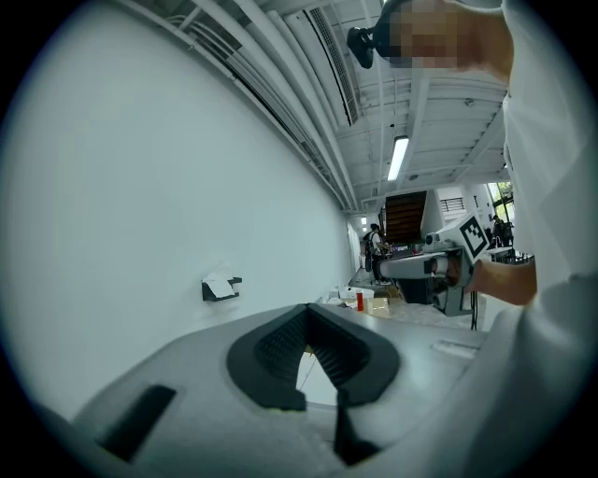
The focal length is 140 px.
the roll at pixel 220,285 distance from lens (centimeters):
58
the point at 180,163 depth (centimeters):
52
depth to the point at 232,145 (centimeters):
83
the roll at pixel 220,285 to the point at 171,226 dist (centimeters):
35
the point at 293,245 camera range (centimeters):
148
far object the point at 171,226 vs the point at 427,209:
point at 427,209
